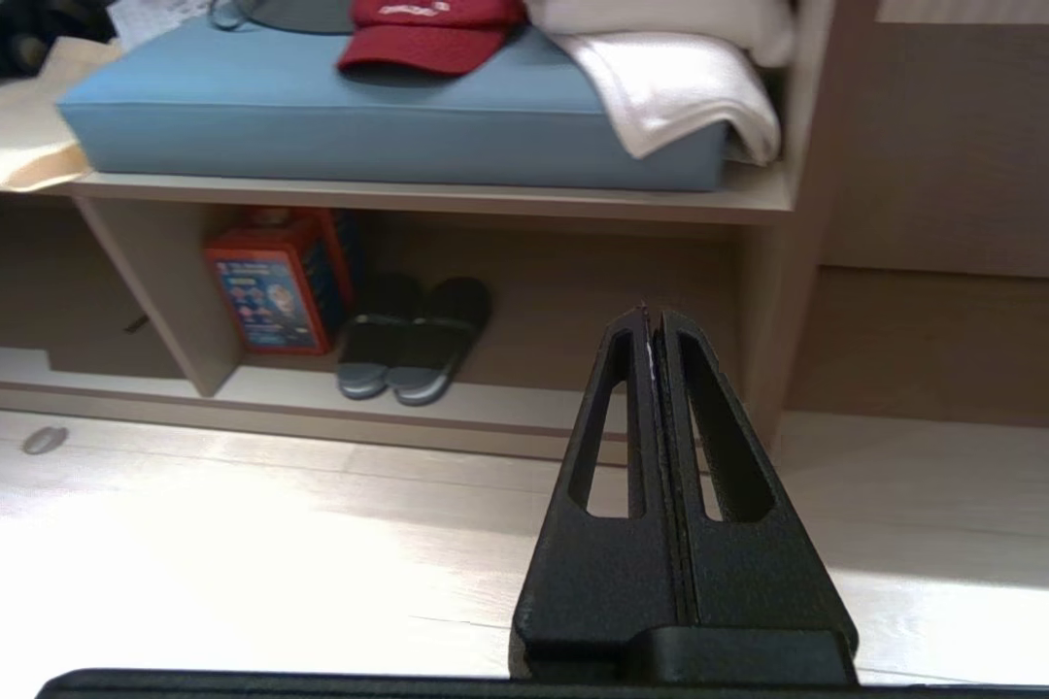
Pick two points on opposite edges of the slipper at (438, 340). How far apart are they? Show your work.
True size ≈ 10.0 cm
Endpoints: (412, 326), (466, 356)
Size in the image = √((466 - 412)² + (356 - 326)²) = 62 px
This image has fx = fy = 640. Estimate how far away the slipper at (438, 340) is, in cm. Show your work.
Distance = focal length × true size / size in the image = 640 × 10.0 / 62 = 103.2 cm
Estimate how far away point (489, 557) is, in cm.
81.9
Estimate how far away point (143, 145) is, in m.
0.680
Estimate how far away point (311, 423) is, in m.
0.941
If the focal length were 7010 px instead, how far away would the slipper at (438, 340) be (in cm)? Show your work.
Distance = focal length × true size / size in the image = 7010 × 10.0 / 62 = 1130.6 cm
